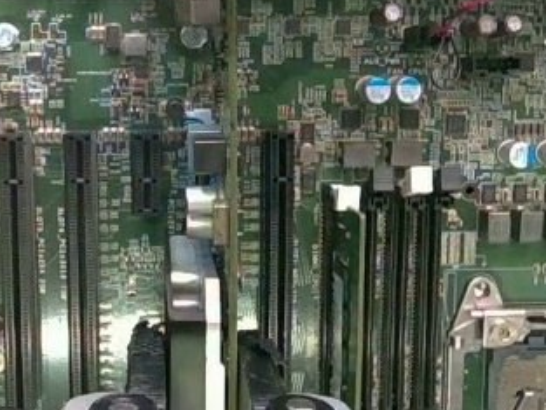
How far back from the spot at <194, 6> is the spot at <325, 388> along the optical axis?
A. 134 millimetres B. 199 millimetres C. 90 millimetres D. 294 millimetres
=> C. 90 millimetres
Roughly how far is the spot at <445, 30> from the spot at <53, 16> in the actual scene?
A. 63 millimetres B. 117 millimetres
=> B. 117 millimetres
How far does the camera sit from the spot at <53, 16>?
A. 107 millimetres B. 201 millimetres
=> B. 201 millimetres
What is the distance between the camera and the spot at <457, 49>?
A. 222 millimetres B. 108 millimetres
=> A. 222 millimetres
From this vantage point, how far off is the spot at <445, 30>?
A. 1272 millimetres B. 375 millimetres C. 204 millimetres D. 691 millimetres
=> C. 204 millimetres
